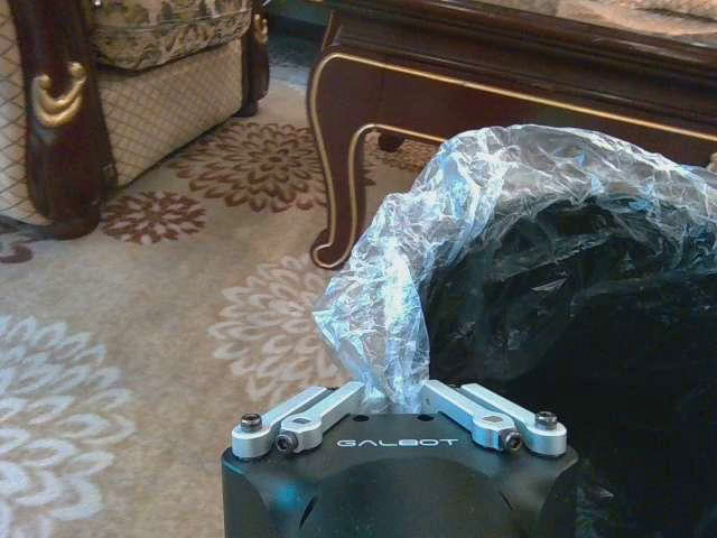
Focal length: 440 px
**Question:** Please determine how far apart the spot at (95,521) and the spot at (134,344) are.
A. 6.1 cm
B. 56.8 cm
C. 12.8 cm
D. 26.9 cm
**Answer:** D. 26.9 cm

**Question:** am i right that the spot at (155,352) is further from camera than the spot at (95,521)
A. No
B. Yes
**Answer:** B. Yes

**Question:** Given 100 cm, is the spot at (213,428) nearer the camera than that?
A. Yes
B. No
**Answer:** A. Yes

**Question:** Which one is deeper in the image, the spot at (371,30) or the spot at (85,299)?
A. the spot at (85,299)
B. the spot at (371,30)
**Answer:** A. the spot at (85,299)

**Question:** the depth at the spot at (596,103)?
A. 43.8 cm
B. 63.5 cm
**Answer:** B. 63.5 cm

**Question:** Find the depth of the spot at (134,344).
A. 69.5 cm
B. 117.0 cm
C. 196.9 cm
D. 331.5 cm
**Answer:** A. 69.5 cm

**Question:** Find the real distance, not the image one, between the spot at (155,352) and the spot at (371,30).
A. 607.6 cm
B. 58.9 cm
C. 128.2 cm
D. 279.1 cm
**Answer:** B. 58.9 cm

